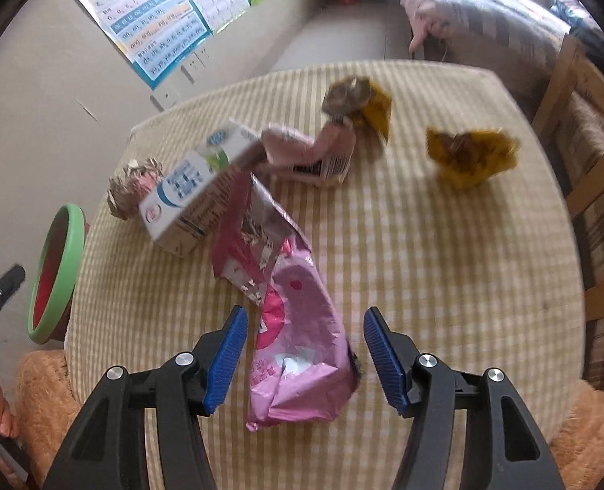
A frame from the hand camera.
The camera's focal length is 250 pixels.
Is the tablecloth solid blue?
No, it's beige with a striped or checked pattern.

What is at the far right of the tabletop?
A crumpled yellow wrapper.

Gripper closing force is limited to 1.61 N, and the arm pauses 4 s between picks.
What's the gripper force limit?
1.61 N.

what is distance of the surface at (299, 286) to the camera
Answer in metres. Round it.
about 0.12 m

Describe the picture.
Black gripper fingers with blue pads reach over a table with a beige patterned cloth, holding crumpled pink and yellow wrappers and a small white box.

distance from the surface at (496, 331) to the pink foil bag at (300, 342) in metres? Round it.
about 0.12 m

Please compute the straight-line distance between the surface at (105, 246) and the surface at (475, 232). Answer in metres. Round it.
about 0.37 m

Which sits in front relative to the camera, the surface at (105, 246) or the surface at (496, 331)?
the surface at (496, 331)

